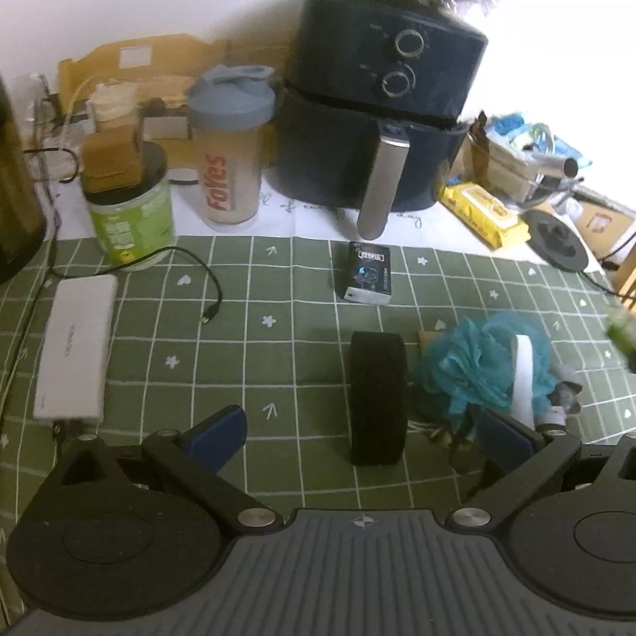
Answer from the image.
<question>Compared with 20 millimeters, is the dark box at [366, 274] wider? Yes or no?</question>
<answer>Yes</answer>
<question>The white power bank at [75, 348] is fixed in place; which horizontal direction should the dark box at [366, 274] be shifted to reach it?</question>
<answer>left</answer>
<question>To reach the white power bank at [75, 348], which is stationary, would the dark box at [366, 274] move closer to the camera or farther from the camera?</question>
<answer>closer</answer>
